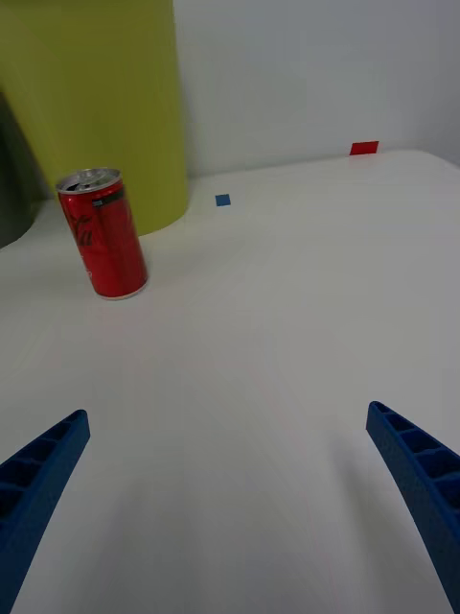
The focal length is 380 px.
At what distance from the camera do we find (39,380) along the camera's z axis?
27.4 cm

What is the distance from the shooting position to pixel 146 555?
0.585ft

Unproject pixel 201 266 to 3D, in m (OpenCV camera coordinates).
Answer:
(-0.027, -0.042, 0.377)

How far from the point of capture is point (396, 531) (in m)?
0.18

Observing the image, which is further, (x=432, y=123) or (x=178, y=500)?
(x=432, y=123)

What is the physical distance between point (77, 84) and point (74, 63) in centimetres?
1.6

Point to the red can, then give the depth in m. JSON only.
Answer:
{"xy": [103, 233], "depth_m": 0.302}

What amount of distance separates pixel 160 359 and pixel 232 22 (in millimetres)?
444

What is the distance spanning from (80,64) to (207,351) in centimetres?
26.7

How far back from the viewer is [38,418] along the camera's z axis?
24.7 cm

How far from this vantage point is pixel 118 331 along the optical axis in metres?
0.31

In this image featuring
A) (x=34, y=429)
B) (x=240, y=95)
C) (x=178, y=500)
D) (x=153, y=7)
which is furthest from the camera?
(x=240, y=95)

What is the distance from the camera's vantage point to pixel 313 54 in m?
0.50

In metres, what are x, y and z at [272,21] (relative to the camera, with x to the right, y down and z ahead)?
(0.056, -0.365, 0.475)

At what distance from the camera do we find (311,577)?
166 millimetres

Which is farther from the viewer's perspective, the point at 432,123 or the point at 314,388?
the point at 432,123

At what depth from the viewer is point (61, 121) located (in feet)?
1.15

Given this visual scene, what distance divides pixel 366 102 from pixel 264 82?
0.518 ft
